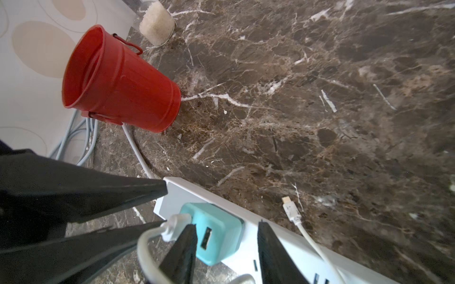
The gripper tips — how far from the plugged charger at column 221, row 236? 1.5 centimeters
